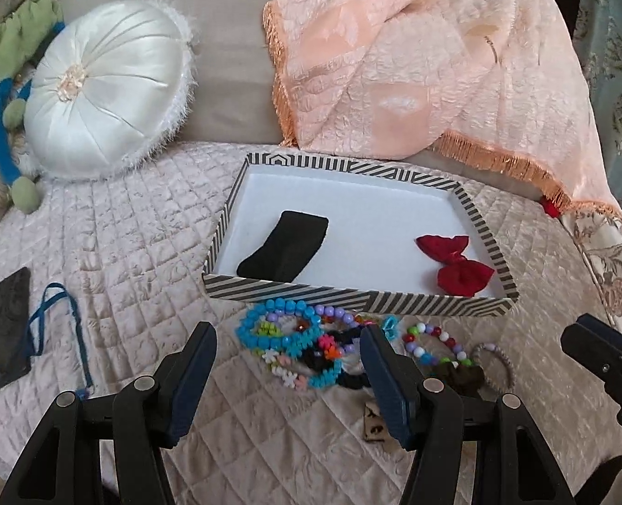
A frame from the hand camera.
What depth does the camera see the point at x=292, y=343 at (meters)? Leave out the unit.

0.214

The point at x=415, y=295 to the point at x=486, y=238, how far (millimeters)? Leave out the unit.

177

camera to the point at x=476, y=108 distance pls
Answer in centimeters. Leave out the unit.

40.4

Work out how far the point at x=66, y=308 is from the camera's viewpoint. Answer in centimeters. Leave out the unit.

21.3

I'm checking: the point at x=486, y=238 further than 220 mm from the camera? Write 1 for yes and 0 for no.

1

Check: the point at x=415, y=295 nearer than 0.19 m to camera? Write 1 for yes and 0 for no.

0

